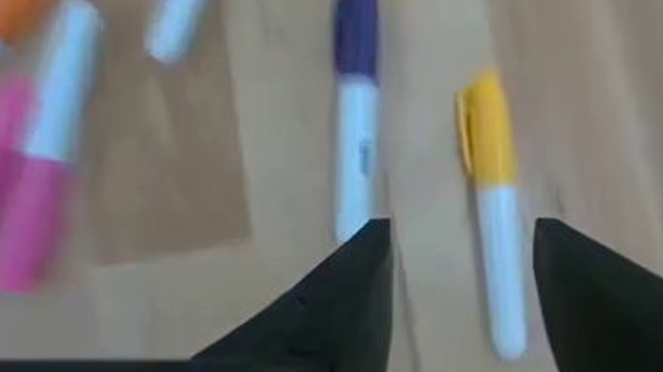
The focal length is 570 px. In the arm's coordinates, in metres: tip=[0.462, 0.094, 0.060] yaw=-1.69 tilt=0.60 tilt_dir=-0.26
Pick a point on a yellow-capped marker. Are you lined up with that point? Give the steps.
Yellow-capped marker: pixel (493, 216)
Where the gripper would land, going straight down: (422, 250)
Offset right in the picture ≈ 0.021 m
Offset up in the picture ≈ 0.011 m
Picture right, in the arm's axes = (cos(yaw), sin(yaw)) = (cos(-1.69), sin(-1.69)) = (-0.119, -0.993)
Picture up, in the arm's axes = (-sin(yaw), cos(yaw)) = (0.993, -0.119)
Move = offset right × picture right + offset up × picture up = 0.021 × (-0.119, -0.993) + 0.011 × (0.993, -0.119) = (0.008, -0.022) m
Goal = tip + move = (0.462, 0.094) + (0.008, -0.022) = (0.470, 0.072) m
Length of the move = √(0.008² + (-0.022)²) = 0.023 m
Lined up (within 0.02 m)? 0.023 ≥ 0.02, so no
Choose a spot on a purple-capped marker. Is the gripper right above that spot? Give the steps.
Purple-capped marker: pixel (355, 122)
Where the gripper would land, going straight down: (422, 250)
Offset right in the picture ≈ -0.022 m
Offset up in the picture ≈ 0.038 m
Picture right, in the arm's axes = (cos(yaw), sin(yaw)) = (cos(-1.69), sin(-1.69)) = (-0.119, -0.993)
Picture up, in the arm's axes = (-sin(yaw), cos(yaw)) = (0.993, -0.119)
Move = offset right × picture right + offset up × picture up = -0.022 × (-0.119, -0.993) + 0.038 × (0.993, -0.119) = (0.040, 0.017) m
Goal = tip + move = (0.462, 0.094) + (0.040, 0.017) = (0.502, 0.111) m
Length of the move = √(0.040² + 0.017²) = 0.043 m
Lined up (within 0.02 m)? 0.043 ≥ 0.02, so no
